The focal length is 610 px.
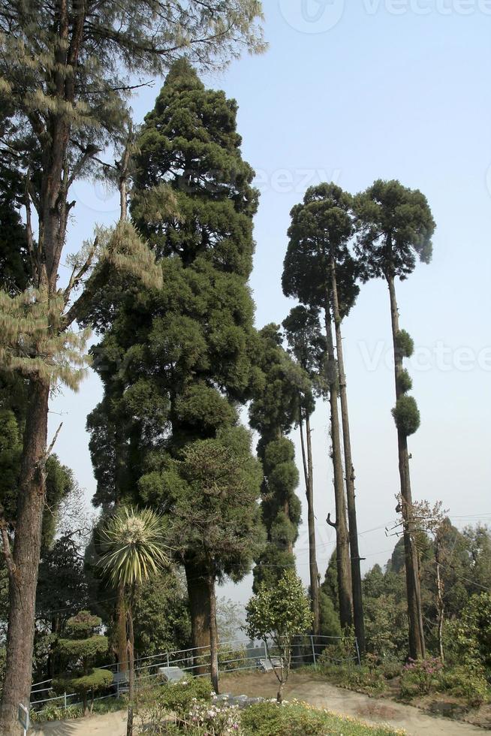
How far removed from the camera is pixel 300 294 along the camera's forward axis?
24078 mm

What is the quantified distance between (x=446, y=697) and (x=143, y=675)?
707 cm

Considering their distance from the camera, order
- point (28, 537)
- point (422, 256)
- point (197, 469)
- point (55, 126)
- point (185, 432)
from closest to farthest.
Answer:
point (28, 537) < point (55, 126) < point (197, 469) < point (185, 432) < point (422, 256)

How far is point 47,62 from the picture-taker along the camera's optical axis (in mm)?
10992

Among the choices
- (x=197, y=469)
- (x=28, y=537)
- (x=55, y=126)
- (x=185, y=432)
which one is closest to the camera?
(x=28, y=537)

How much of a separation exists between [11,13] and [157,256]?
23.5ft

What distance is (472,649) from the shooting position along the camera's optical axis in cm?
1245

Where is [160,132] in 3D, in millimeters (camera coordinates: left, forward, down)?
(2598, 18547, -7176)

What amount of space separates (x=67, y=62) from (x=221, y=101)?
8.15m

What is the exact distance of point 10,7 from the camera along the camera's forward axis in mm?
11445

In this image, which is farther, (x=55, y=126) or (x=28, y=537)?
(x=55, y=126)

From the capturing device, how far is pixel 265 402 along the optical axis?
24.4 meters

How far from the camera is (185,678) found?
1091cm

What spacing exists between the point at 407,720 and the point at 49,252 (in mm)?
11080

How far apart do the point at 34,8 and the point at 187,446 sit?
9.57 meters

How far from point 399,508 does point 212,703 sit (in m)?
8.38

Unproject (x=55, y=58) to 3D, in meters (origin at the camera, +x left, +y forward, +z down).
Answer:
(3.58, 11.45, -5.83)

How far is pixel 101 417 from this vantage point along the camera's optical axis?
20688 millimetres

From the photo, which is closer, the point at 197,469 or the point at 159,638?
the point at 197,469

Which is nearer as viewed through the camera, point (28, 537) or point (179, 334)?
point (28, 537)

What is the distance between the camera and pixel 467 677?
12484 millimetres

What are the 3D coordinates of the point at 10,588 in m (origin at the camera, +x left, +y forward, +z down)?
(3.62, 9.36, 3.39)

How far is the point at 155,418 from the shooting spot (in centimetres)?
1564
